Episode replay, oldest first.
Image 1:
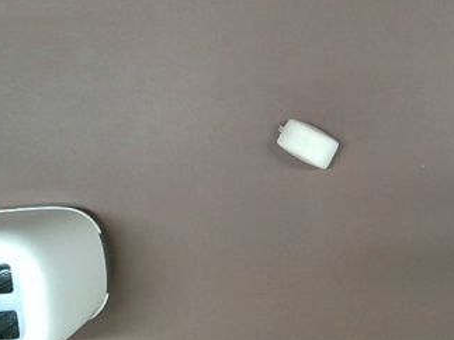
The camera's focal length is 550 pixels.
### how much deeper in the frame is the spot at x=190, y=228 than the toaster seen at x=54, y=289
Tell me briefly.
Something like 0.127 m.

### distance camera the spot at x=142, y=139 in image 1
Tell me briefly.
0.634 m.

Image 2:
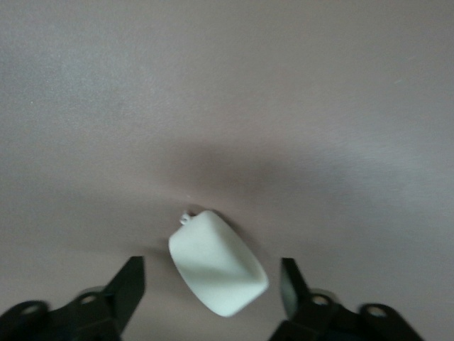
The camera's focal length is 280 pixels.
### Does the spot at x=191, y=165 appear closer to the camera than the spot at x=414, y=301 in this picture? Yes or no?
yes

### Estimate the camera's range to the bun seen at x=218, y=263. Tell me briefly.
Looks like 0.157 m.

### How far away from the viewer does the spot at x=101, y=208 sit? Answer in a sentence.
It's roughly 0.176 m from the lens.

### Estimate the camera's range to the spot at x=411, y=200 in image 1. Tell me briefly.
About 0.606 m from the camera.

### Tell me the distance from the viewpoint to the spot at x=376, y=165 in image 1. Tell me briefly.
Roughly 0.608 m.

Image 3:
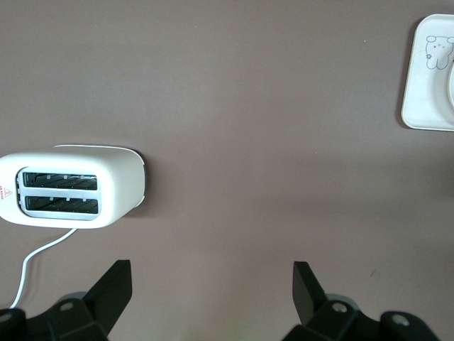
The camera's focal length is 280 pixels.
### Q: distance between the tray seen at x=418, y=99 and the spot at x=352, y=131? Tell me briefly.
Approximately 0.147 m.

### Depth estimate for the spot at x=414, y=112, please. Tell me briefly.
0.569 m from the camera.

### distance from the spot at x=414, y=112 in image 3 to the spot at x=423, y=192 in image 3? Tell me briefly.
approx 0.179 m

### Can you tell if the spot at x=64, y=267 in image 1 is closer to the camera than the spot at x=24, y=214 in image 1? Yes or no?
yes

